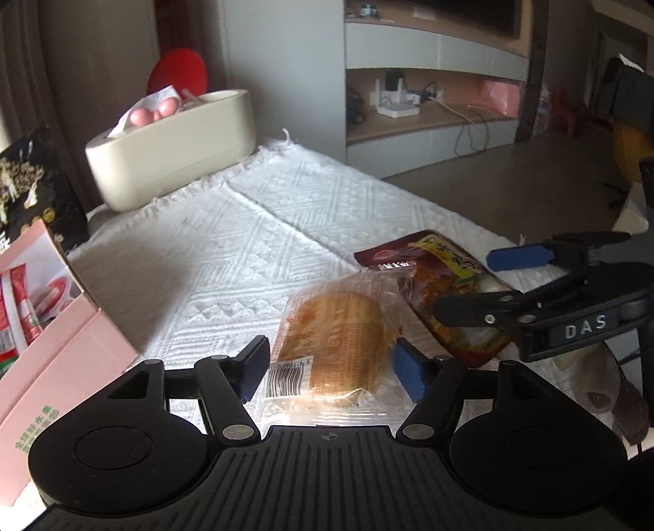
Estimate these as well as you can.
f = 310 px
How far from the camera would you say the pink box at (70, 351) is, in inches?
5.1
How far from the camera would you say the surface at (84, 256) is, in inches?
10.6
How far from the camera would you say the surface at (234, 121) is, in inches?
14.4
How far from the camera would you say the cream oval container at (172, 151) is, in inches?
12.9
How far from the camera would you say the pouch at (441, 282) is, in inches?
8.1
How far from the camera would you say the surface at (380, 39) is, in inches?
38.2
